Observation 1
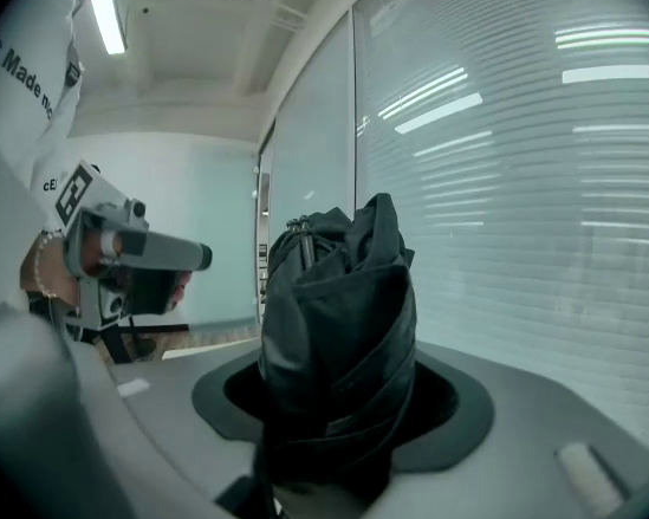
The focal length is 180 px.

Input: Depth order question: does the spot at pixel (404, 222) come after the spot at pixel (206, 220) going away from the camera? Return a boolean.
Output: false
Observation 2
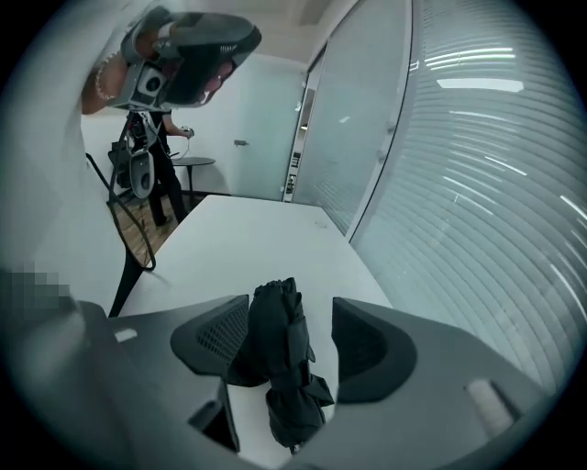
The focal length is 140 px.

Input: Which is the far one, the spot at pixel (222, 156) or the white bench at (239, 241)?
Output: the spot at pixel (222, 156)
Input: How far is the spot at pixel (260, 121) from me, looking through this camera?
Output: 196 centimetres
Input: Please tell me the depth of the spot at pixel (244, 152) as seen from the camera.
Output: 218 centimetres
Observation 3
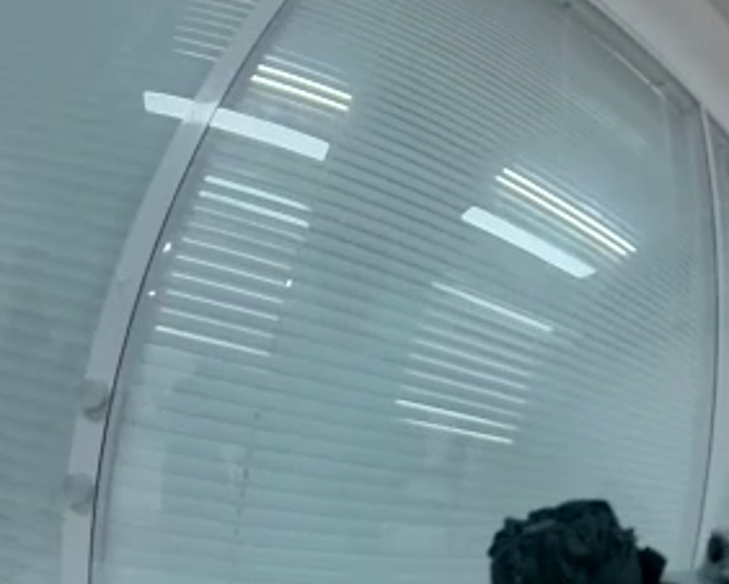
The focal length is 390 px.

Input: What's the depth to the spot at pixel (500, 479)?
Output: 50 centimetres
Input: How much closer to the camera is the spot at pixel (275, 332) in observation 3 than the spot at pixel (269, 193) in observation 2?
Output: 222 centimetres
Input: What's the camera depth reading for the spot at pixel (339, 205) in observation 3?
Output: 55 centimetres
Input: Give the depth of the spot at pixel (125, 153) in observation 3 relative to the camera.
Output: 48 centimetres
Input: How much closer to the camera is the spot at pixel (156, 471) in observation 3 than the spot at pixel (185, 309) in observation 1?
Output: 174 centimetres
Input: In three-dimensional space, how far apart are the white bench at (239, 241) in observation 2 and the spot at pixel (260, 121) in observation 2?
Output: 250 centimetres
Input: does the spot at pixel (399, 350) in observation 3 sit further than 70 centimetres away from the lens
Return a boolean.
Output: false
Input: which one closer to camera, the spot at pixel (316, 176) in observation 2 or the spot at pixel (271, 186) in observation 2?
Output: the spot at pixel (316, 176) in observation 2
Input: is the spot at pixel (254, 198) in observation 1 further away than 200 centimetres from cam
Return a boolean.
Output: true
